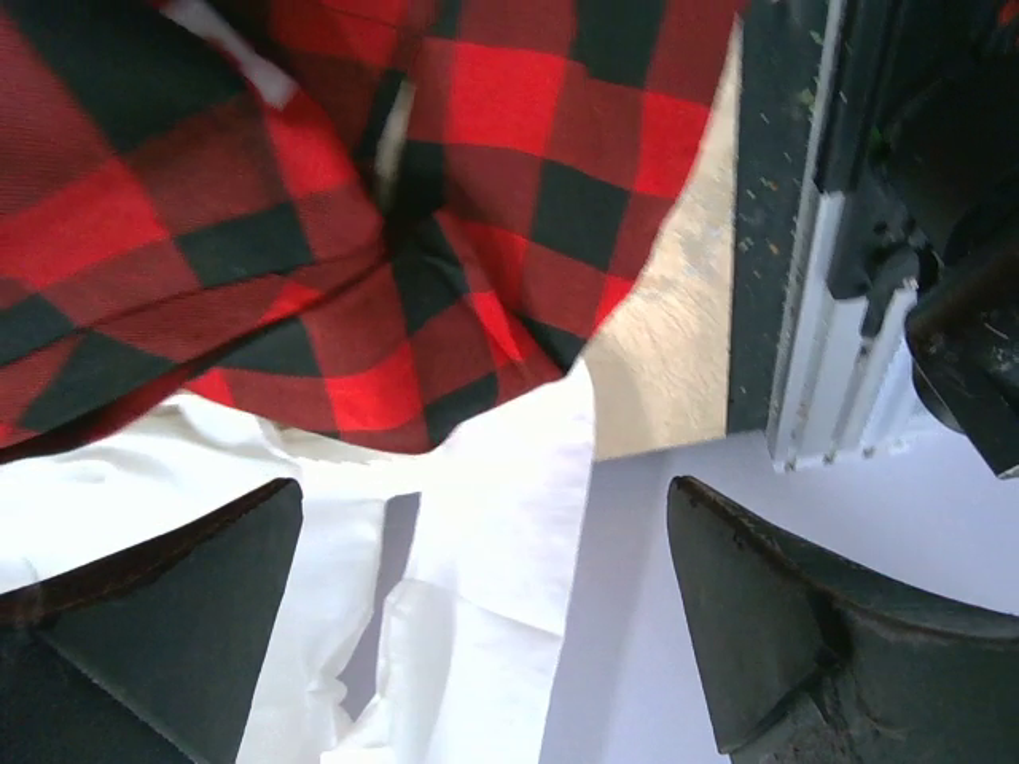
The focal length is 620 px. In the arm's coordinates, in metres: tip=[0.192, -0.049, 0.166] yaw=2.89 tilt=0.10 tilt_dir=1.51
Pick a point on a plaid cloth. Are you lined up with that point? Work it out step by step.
Plaid cloth: at (196, 237)
Spot straight below the gripper: (486, 135)
Gap right in the picture ≈ -0.081 m
Gap up in the picture ≈ 0.018 m (as if seen from straight overhead; perspective puts the point's pixel below the landing spot)
Picture right, in the arm's axes = (cos(yaw), sin(yaw)) = (cos(2.89), sin(2.89)) = (-0.969, 0.249)
Picture up, in the arm's axes = (-sin(yaw), cos(yaw)) = (-0.249, -0.969)
Move = gap right · picture right + gap up · picture up = -0.081 · (-0.969, 0.249) + 0.018 · (-0.249, -0.969) = (0.074, -0.038) m
Target = tip + move = (0.192, -0.049) + (0.074, -0.038) = (0.266, -0.087) m
Length of the move = √(0.074² + (-0.038)²) = 0.083 m
Lined up (within 0.02 m)? 0.083 ≥ 0.02, so no
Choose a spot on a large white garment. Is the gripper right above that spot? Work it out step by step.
Large white garment: at (475, 611)
Spot straight below the gripper: (486, 135)
Gap right in the picture ≈ -0.013 m
Gap up in the picture ≈ -0.230 m
Picture right, in the arm's axes = (cos(yaw), sin(yaw)) = (cos(2.89), sin(2.89)) = (-0.969, 0.249)
Picture up, in the arm's axes = (-sin(yaw), cos(yaw)) = (-0.249, -0.969)
Move = gap right · picture right + gap up · picture up = -0.013 · (-0.969, 0.249) + (-0.230) · (-0.249, -0.969) = (0.070, 0.220) m
Target = tip + move = (0.192, -0.049) + (0.070, 0.220) = (0.262, 0.171) m
Length of the move = √(0.070² + 0.220²) = 0.231 m
Lined up (within 0.02 m)? 0.231 ≥ 0.02, so no
